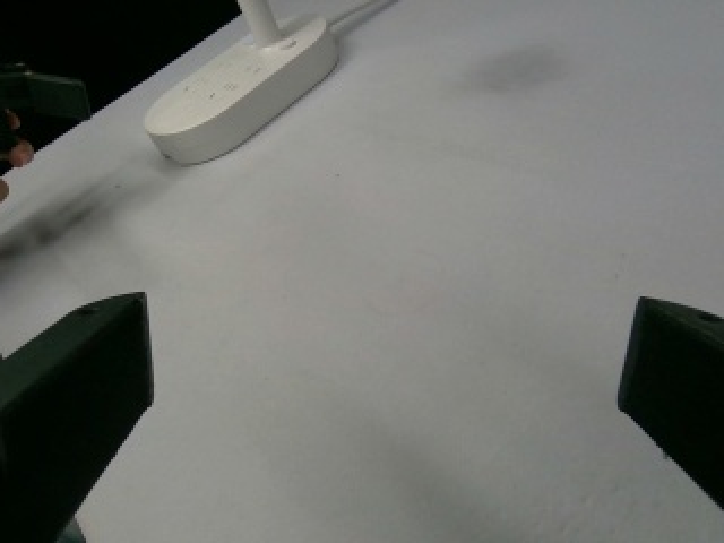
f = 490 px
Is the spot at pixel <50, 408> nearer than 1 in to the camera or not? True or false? False.
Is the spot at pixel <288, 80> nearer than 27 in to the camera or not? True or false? True.
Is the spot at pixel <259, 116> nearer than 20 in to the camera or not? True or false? True.
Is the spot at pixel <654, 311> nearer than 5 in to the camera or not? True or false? True.
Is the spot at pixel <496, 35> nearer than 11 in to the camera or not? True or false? False.
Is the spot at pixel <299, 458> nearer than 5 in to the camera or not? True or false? False.
